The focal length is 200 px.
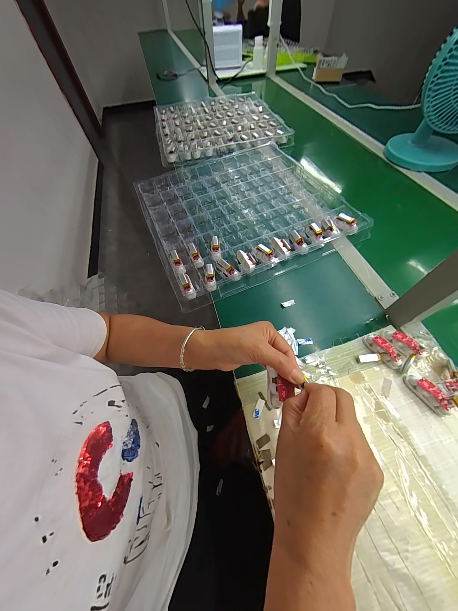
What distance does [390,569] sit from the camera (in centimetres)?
22.2

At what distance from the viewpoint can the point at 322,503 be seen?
5.64 inches

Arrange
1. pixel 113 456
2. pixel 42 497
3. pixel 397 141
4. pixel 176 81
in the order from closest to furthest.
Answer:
pixel 42 497, pixel 113 456, pixel 397 141, pixel 176 81

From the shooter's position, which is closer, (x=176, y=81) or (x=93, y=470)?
(x=93, y=470)

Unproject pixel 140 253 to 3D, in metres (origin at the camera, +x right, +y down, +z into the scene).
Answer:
(-0.682, -0.399, 1.571)

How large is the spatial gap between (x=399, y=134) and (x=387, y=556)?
985 mm

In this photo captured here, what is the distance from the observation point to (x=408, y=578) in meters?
0.218

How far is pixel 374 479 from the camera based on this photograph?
0.149 m

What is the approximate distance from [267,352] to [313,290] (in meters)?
0.236

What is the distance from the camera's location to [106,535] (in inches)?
7.38

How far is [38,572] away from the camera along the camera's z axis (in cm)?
14.0

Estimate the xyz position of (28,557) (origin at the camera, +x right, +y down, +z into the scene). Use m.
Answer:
(-0.136, 0.171, 0.138)

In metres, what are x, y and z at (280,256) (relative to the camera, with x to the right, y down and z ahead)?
(0.105, -0.101, 0.418)

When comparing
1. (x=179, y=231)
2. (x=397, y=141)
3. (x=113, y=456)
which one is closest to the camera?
(x=113, y=456)

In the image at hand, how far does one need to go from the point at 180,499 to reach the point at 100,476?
17.3 cm

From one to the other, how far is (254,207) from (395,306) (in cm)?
40.3

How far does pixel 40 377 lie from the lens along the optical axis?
0.192 meters

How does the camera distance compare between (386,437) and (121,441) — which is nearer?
(121,441)

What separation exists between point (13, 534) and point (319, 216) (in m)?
0.613

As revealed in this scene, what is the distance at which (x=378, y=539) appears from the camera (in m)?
0.233

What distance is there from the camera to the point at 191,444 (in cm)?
38.0

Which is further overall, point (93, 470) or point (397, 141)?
point (397, 141)

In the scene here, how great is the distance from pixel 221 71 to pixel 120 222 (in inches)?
49.27
